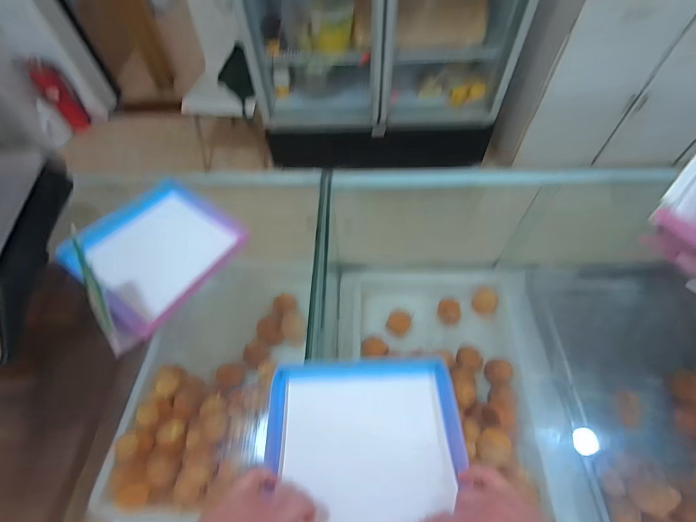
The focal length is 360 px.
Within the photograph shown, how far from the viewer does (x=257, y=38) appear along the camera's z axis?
1.581 meters

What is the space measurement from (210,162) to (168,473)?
6.154 feet

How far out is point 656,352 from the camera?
2.692 feet

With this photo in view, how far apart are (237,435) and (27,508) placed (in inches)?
15.24

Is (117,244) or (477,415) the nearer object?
(117,244)

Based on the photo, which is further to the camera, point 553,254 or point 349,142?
point 349,142

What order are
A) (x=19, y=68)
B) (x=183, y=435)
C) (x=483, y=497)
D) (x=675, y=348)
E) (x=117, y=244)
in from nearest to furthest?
(x=483, y=497), (x=117, y=244), (x=183, y=435), (x=675, y=348), (x=19, y=68)

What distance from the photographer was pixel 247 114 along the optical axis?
1.860m

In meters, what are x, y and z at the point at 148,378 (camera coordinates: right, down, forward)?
(-0.431, 0.253, 0.785)

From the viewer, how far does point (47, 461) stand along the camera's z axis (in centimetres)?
66.5

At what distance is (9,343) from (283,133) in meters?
1.650

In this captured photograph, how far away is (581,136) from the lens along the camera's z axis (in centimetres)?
187.2

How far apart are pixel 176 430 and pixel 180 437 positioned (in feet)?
0.053

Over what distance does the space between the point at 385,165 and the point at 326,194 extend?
1.529m

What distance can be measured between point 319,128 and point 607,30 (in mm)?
1361

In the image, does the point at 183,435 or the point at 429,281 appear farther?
the point at 429,281

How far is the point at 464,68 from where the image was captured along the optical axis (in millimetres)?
1779

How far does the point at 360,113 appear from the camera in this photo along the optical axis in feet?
6.586

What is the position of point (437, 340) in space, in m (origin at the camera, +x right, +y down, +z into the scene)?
(0.219, 0.193, 0.887)

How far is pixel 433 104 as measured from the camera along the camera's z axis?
1776mm

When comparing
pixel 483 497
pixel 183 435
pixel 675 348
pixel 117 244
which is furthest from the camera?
pixel 675 348

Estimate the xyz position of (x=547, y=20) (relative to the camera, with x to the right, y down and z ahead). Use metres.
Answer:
(0.836, -1.011, 1.525)

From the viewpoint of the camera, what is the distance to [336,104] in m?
1.957
